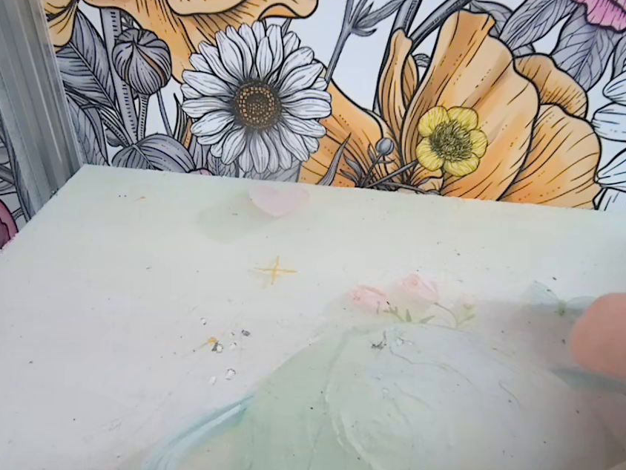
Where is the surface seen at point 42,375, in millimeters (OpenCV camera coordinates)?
(-151, 74, 269)

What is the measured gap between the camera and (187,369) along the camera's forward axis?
27.7cm

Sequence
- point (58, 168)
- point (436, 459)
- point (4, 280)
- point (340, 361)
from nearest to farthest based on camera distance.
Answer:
point (436, 459), point (340, 361), point (4, 280), point (58, 168)

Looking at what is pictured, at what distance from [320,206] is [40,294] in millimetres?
219

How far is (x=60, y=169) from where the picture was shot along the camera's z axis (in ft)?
1.53

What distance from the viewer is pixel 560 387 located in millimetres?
278

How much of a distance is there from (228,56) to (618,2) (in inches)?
11.39

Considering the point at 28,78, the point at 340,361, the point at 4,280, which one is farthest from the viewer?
the point at 28,78

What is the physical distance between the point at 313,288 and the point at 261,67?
18.8 centimetres

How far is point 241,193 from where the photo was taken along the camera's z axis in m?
0.44

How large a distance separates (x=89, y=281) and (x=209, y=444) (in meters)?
0.15

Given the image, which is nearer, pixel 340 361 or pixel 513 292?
pixel 340 361

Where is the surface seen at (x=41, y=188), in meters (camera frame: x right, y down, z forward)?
(-0.252, -0.037, 0.464)

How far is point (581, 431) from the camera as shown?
0.25m

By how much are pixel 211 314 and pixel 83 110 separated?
25.6 centimetres

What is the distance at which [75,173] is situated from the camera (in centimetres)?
45.4

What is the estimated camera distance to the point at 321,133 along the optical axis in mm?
450

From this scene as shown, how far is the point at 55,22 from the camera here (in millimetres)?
427

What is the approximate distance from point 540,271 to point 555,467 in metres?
0.16

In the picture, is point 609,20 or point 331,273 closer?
point 331,273

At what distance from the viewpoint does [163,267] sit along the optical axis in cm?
35.1

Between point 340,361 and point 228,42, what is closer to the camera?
point 340,361

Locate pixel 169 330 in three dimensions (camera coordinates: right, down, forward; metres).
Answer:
(-0.089, 0.056, 0.302)
